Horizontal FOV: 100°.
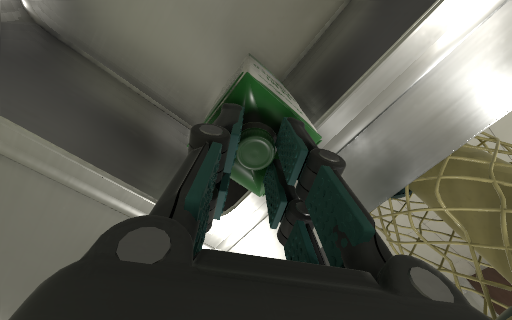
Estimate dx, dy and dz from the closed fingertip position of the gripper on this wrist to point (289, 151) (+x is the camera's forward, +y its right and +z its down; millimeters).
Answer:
(-20, 17, -5)

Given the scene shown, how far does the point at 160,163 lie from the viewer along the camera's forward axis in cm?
27.6

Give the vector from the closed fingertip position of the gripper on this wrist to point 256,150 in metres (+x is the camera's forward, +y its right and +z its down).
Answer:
(0.006, 0.001, -0.006)

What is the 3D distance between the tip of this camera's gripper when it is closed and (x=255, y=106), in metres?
0.035

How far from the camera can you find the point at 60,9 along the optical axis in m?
0.291

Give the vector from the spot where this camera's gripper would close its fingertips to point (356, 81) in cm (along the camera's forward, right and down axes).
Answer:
(5.2, 8.4, -6.6)

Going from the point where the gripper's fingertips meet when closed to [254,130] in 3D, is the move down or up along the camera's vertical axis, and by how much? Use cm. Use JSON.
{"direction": "up", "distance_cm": 1.9}

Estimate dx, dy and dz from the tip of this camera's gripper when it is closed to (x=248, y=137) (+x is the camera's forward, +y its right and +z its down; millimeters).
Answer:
(2, -4, -14)

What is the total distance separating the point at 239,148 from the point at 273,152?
0.021 meters

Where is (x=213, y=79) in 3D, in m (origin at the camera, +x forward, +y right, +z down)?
(0.338, -0.066, -0.125)

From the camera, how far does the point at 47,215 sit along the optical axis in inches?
9.55

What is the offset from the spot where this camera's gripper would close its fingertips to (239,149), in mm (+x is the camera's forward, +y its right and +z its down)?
(5, -10, -7)

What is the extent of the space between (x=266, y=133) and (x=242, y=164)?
25 mm

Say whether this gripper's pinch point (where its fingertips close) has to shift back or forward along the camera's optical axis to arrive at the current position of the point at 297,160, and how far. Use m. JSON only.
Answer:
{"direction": "back", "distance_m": 0.031}

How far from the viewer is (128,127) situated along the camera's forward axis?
281 mm

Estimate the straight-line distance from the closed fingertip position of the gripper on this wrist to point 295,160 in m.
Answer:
0.035

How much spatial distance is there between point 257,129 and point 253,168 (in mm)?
25

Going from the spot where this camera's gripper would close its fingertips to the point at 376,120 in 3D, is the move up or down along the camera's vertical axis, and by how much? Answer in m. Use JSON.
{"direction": "up", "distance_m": 0.036}

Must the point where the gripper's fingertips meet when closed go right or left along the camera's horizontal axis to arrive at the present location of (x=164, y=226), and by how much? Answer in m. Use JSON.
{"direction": "left", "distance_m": 0.017}

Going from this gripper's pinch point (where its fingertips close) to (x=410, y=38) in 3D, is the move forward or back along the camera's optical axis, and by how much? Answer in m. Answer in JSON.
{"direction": "forward", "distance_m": 0.035}
